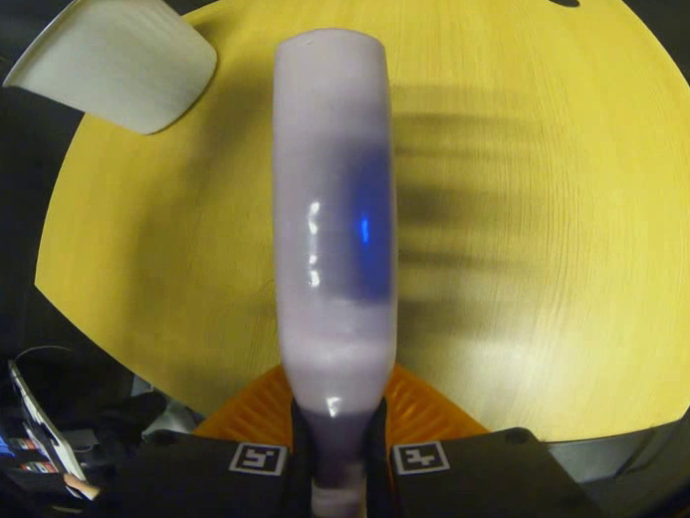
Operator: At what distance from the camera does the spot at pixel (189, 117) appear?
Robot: Along the camera's viewing axis, the spot at pixel (189, 117) is 278 mm out.
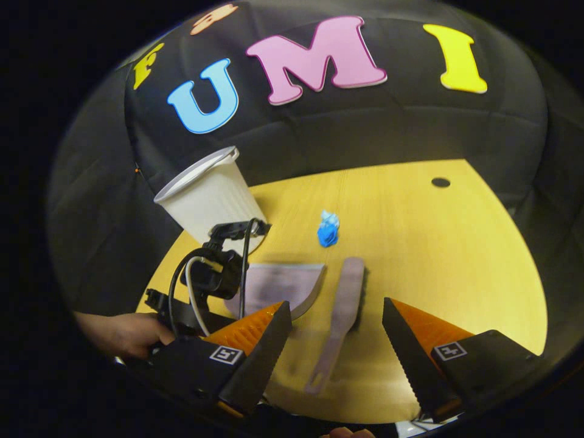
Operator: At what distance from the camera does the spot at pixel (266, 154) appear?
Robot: Along the camera's viewing axis, the spot at pixel (266, 154) is 653 mm out.
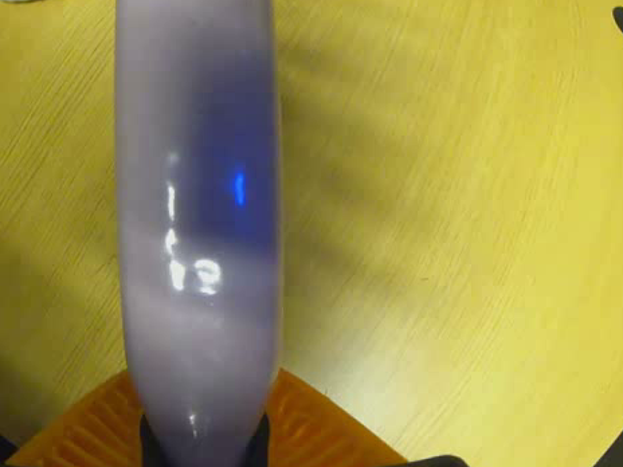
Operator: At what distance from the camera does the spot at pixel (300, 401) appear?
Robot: Along the camera's viewing axis, the spot at pixel (300, 401) is 114 mm out.
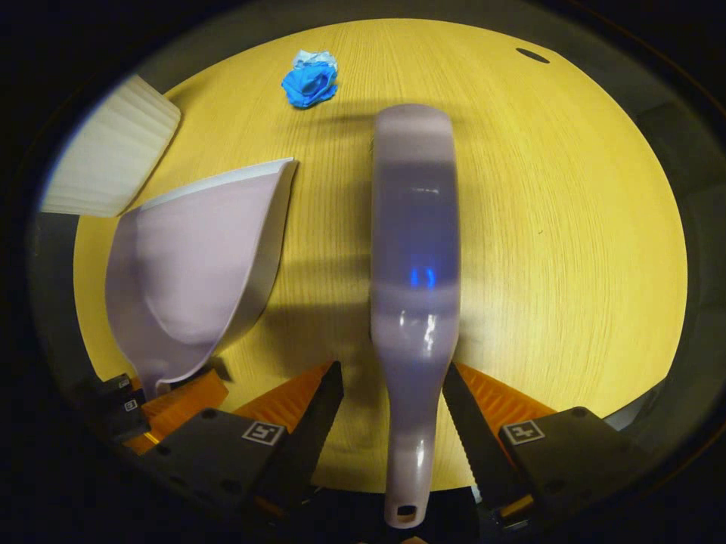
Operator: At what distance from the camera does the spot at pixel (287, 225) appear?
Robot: Along the camera's viewing axis, the spot at pixel (287, 225) is 153 mm out.
